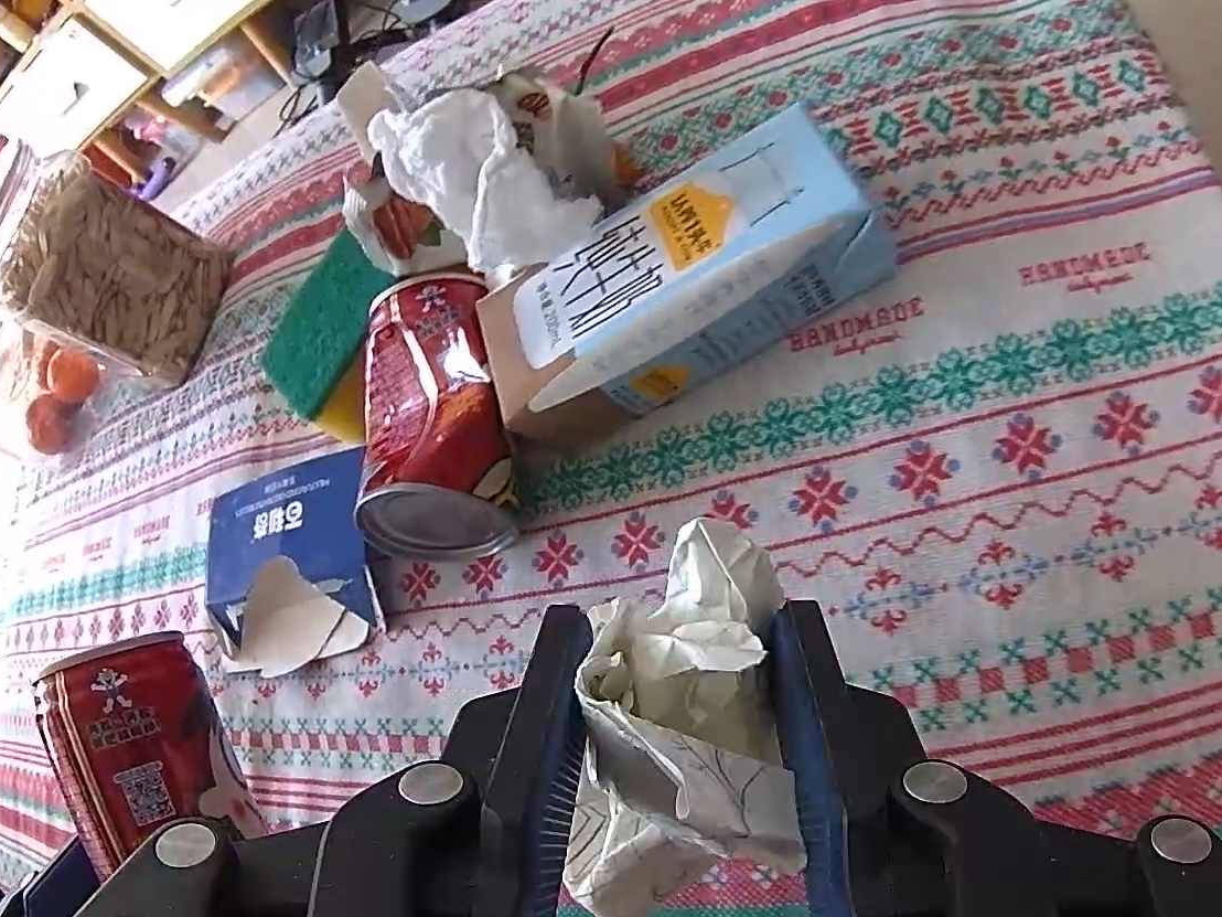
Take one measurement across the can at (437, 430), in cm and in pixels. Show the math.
Actual size ≈ 9.3 cm
Endpoints: (437, 273), (437, 558)
Size in the image = 558 − 273 = 285 px
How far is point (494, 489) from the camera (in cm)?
23.5
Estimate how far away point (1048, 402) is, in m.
0.203
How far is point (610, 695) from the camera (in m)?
0.092
